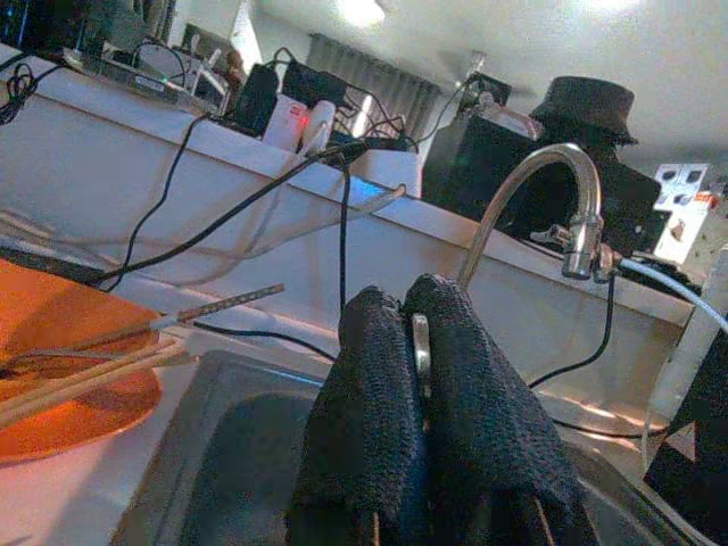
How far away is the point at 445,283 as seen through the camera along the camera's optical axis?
0.288 ft

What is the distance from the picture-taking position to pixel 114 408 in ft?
1.131

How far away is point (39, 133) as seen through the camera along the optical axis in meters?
0.467

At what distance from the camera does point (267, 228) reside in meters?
0.523

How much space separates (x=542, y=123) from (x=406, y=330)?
0.729 metres

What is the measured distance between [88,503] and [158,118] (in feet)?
1.191

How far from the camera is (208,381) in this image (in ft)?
1.455

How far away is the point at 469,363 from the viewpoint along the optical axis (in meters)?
0.068

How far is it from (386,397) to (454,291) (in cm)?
3.0

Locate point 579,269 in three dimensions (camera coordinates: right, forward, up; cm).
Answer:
(16.7, 36.0, 0.4)

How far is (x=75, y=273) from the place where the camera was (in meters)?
0.485

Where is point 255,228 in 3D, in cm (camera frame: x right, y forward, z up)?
(-12.8, 52.1, 5.2)

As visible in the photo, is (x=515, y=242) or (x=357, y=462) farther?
(x=515, y=242)

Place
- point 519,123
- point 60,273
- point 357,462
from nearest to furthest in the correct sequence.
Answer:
1. point 357,462
2. point 60,273
3. point 519,123

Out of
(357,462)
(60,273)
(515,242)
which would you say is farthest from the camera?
(515,242)

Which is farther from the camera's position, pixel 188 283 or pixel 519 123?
pixel 519 123

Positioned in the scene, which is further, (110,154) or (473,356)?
(110,154)

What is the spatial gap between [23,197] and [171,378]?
0.852 ft

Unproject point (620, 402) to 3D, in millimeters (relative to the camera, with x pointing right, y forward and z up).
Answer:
(384, 691, -195)

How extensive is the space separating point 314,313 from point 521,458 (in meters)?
0.522

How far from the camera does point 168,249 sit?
51.1 centimetres

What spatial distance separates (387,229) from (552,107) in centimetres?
36.4

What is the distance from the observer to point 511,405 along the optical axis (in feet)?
0.202
